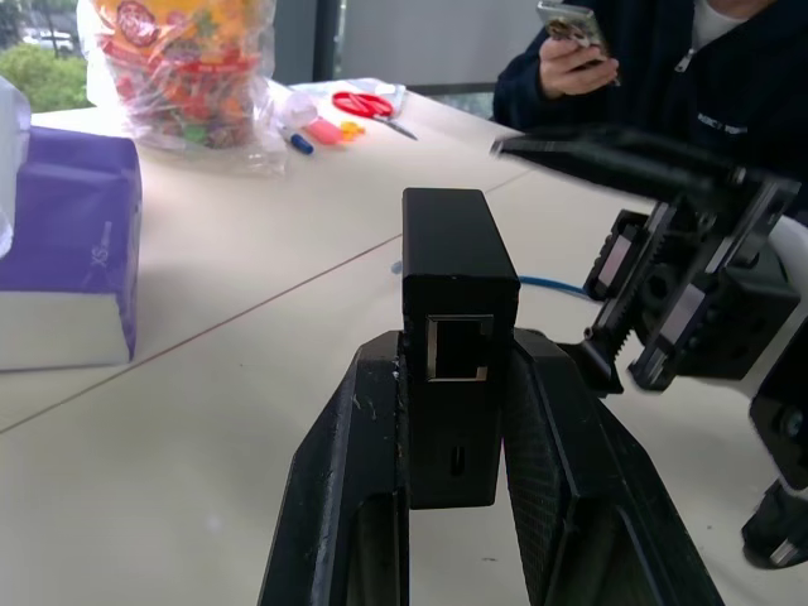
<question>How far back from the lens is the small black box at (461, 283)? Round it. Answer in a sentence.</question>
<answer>The camera is separated from the small black box at (461, 283) by 8 centimeters.</answer>
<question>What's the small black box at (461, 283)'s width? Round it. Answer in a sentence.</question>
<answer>The estimated width of the small black box at (461, 283) is 2 centimeters.</answer>
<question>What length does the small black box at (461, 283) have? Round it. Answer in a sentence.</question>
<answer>Tip to tip, the small black box at (461, 283) measures about 7 centimeters.</answer>
